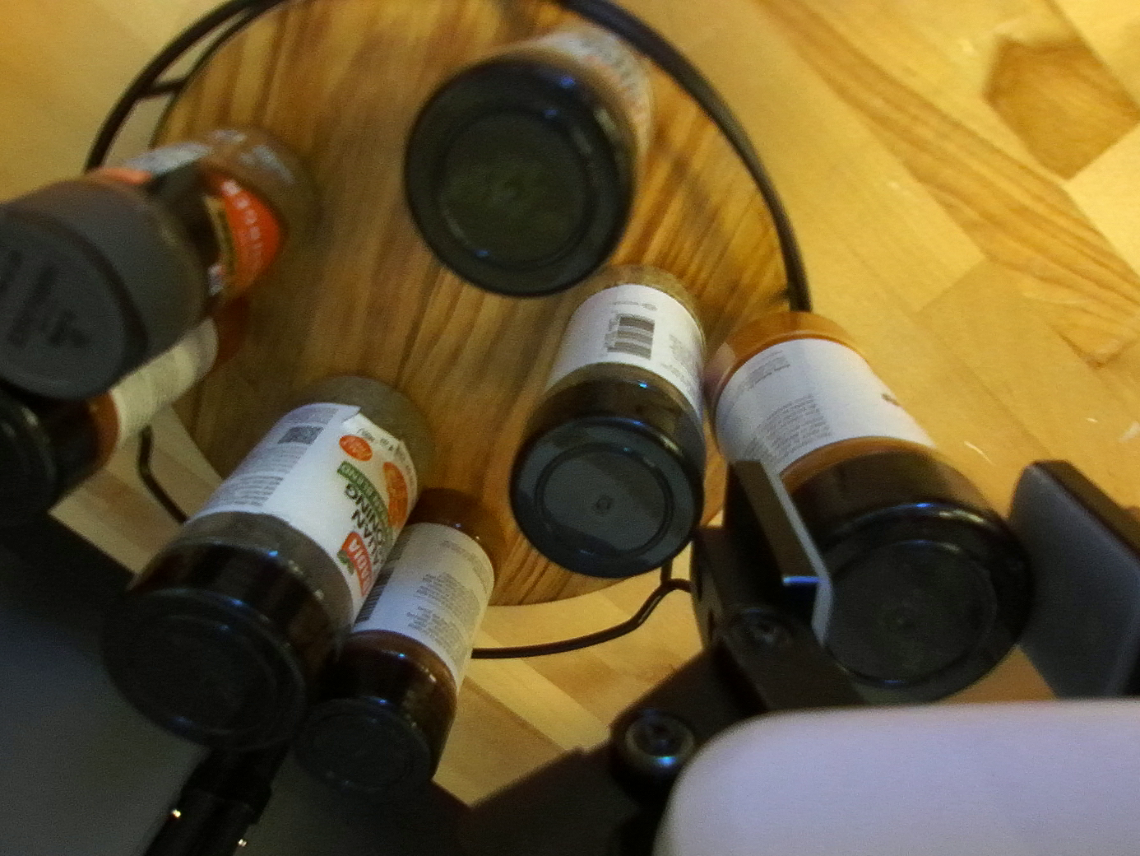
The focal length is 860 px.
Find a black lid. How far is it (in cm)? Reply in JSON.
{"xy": [518, 155], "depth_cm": 15.8}
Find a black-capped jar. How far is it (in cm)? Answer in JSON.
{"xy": [612, 458], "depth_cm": 17.7}
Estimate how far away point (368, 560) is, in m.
0.250
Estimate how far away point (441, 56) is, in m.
0.253
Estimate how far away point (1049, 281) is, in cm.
28.5
